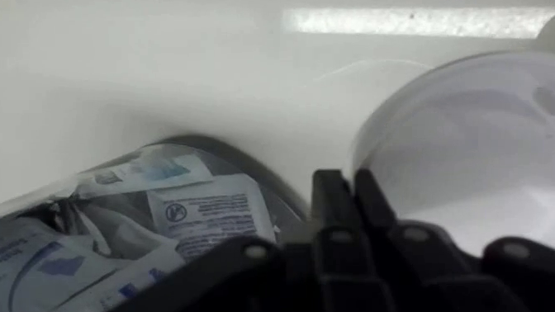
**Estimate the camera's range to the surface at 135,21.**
It's 32.4 cm away.

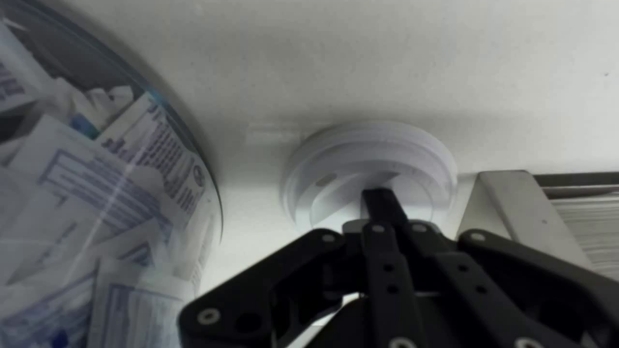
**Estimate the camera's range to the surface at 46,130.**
It's 9.7 cm away.

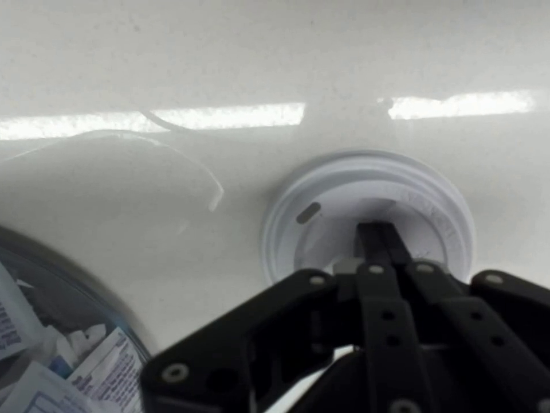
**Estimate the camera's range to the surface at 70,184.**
It's 17.9 cm away.

